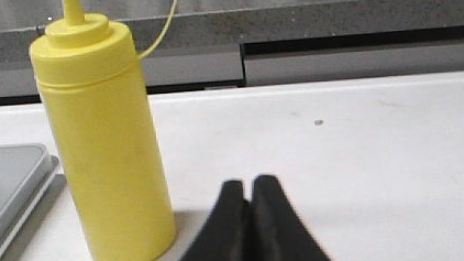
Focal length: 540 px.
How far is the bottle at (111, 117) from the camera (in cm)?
33.1
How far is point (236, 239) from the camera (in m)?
0.09
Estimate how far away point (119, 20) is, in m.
0.60
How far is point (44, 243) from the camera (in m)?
0.41
